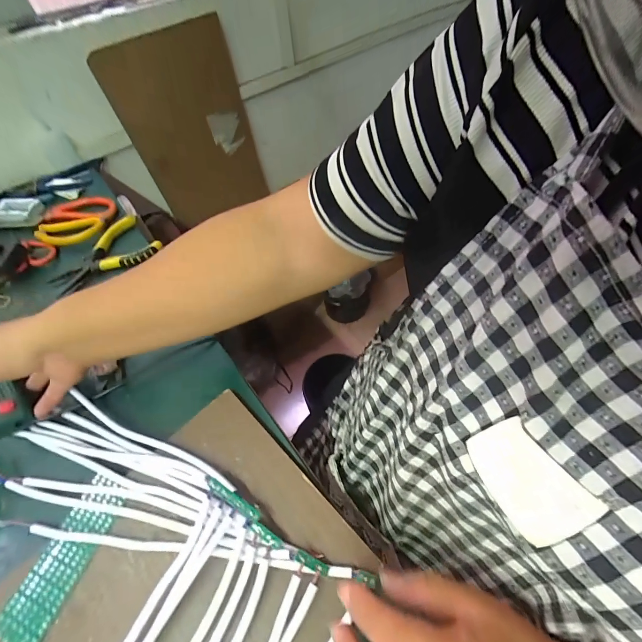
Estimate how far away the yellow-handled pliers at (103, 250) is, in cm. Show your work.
Edge pixels: (50, 282), (139, 219)
Actual span across the view ~ 15.0 cm
Span in the image = sqrt((139 - 50)**2 + (282 - 219)**2) = 109 px
Focal length ~ 320 px
Distance = focal length * actual span / span in the image = 320 * 15.0 / 109 = 44.0 cm
